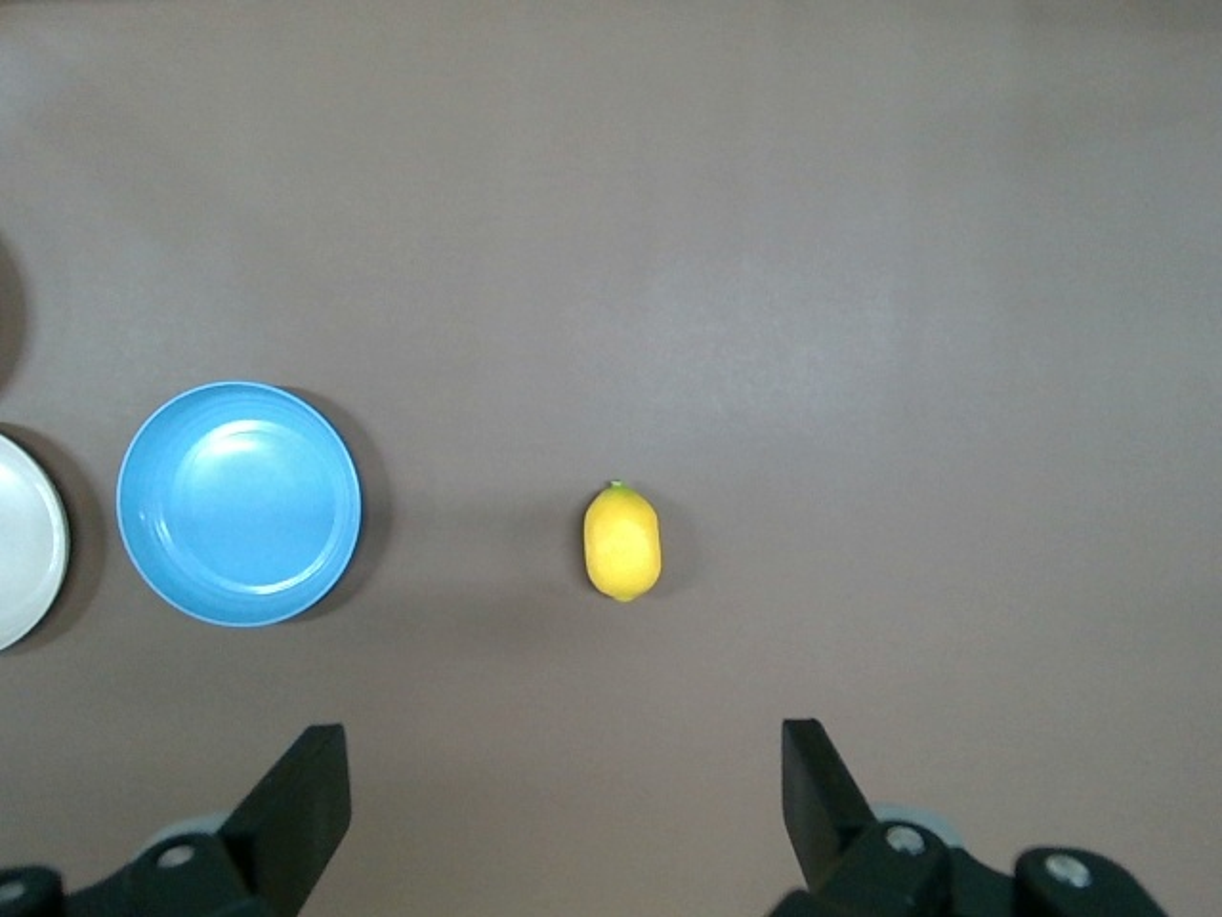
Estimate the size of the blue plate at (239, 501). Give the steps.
Physical size ≈ 19.8 cm
Opposite edges: (239, 383), (239, 627)
Apparent size = 627 − 383 = 244 px
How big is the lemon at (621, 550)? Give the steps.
Physical size ≈ 9.0 cm
Opposite edges: (621, 482), (621, 600)
Apparent size = 600 − 482 = 118 px
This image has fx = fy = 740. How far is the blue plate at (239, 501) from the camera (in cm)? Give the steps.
Depth = focal length × physical size ÷ apparent size = 740 × 19.8 ÷ 244 = 60.0 cm
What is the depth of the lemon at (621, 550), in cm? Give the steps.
Depth = focal length × physical size ÷ apparent size = 740 × 9.0 ÷ 118 = 56.4 cm
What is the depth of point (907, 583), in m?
0.604
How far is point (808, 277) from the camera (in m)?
0.592
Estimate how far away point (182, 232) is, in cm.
60.2
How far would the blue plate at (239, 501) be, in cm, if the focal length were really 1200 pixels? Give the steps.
Depth = focal length × physical size ÷ apparent size = 1200 × 19.8 ÷ 244 = 97.4 cm
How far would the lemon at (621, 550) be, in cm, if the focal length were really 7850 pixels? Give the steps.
Depth = focal length × physical size ÷ apparent size = 7850 × 9.0 ÷ 118 = 598.7 cm
